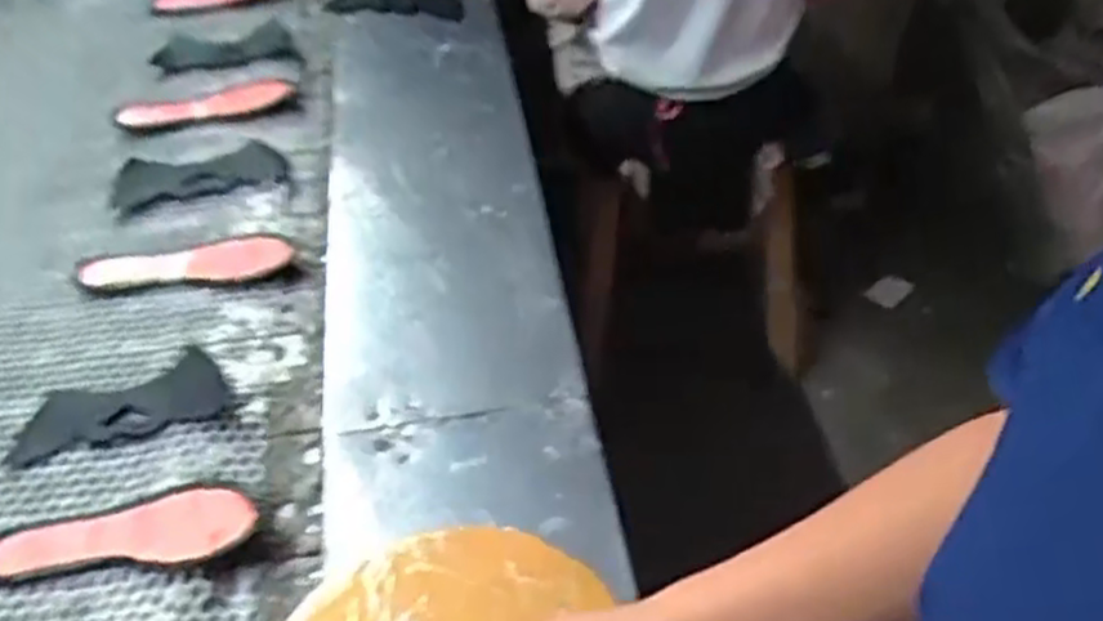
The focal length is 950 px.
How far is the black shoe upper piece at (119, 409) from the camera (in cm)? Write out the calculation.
Endpoints: (4, 460), (235, 396)
Physical span ≈ 22.8 cm
Span in the image = sqrt((235 - 4)^2 + (460 - 396)^2) = 240 px
Distance from the camera = focal length * physical span / span in the image = 950 * 22.8 / 240 = 90.2 cm
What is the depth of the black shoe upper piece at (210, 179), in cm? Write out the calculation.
Endpoints: (109, 200), (286, 160)
Physical span ≈ 22.7 cm
Span in the image = sqrt((286 - 109)^2 + (200 - 160)^2) = 181 px
Distance from the camera = focal length * physical span / span in the image = 950 * 22.7 / 181 = 119.1 cm
